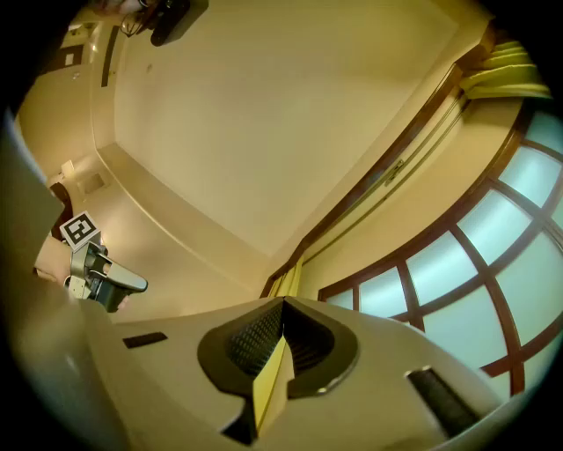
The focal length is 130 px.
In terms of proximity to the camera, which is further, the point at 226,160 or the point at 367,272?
the point at 226,160

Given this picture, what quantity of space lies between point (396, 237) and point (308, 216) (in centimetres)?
91.9

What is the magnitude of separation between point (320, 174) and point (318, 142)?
0.280 m

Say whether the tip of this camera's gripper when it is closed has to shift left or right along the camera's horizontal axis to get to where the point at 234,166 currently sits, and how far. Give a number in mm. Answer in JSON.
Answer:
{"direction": "left", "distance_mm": 531}

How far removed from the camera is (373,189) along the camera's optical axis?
0.743 m

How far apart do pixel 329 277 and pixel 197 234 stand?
178.1 cm

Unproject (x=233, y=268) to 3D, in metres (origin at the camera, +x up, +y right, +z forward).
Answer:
(-0.581, -0.674, 1.689)

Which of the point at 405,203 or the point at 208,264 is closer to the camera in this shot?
the point at 405,203

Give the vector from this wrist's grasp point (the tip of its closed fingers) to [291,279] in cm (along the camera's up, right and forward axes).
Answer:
(-38.0, 7.4, 90.4)

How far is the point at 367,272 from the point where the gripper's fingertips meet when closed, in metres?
0.742

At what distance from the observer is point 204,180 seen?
5.197 ft

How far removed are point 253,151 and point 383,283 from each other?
4.665 feet

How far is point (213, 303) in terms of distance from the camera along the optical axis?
128.8cm

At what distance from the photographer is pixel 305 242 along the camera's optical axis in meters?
0.973

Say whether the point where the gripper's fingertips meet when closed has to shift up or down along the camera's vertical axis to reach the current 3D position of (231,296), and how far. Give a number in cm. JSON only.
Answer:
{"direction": "down", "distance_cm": 81.4}

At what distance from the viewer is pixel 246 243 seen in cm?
203.0

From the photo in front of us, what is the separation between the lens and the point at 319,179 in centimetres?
113.9

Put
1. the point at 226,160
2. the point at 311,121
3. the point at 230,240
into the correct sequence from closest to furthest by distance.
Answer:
the point at 311,121 → the point at 226,160 → the point at 230,240

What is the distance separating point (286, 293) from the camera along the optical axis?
911 mm

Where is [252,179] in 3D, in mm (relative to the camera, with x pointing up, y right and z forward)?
(500, -327, 1367)

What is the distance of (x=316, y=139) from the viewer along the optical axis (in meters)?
0.948

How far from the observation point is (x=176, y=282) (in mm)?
1209

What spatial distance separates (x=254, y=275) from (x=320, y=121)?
1.888 meters

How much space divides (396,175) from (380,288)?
66.2cm

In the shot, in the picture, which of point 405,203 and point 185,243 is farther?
point 185,243

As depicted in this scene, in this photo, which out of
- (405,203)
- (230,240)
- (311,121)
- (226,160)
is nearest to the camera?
(405,203)

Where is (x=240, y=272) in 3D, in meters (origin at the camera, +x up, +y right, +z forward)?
(-0.641, -0.579, 1.696)
